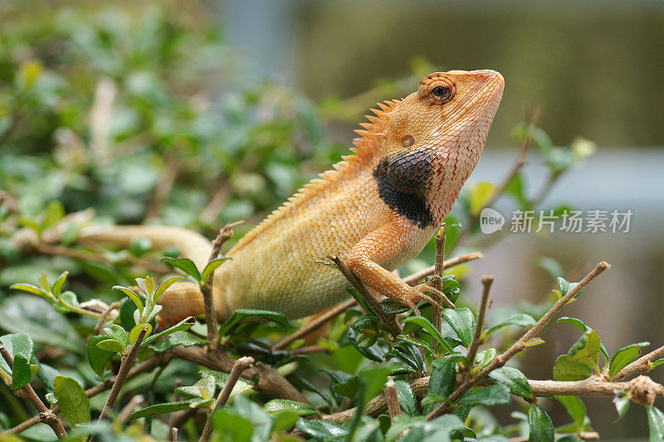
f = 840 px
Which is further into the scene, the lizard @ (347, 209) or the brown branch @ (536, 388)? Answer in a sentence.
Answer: When the lizard @ (347, 209) and the brown branch @ (536, 388) are compared by camera distance, the farther is the lizard.
